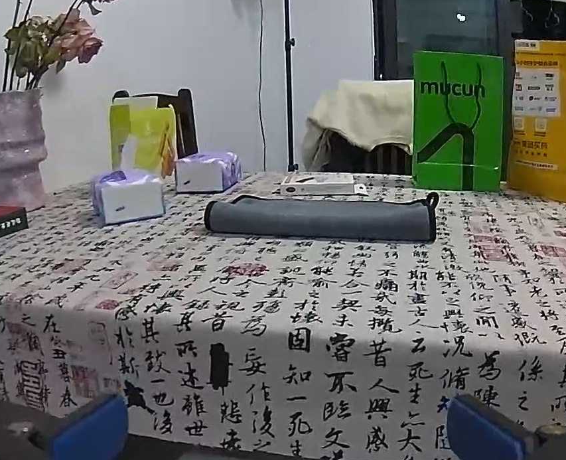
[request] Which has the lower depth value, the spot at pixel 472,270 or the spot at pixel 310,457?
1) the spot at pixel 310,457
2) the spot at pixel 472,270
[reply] 1
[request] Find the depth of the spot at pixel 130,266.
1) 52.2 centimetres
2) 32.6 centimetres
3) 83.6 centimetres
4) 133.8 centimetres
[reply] 1
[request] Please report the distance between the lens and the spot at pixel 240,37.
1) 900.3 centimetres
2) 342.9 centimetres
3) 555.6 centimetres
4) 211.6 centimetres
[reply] 4
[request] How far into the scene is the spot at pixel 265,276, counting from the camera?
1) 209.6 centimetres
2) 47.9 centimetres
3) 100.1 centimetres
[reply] 2
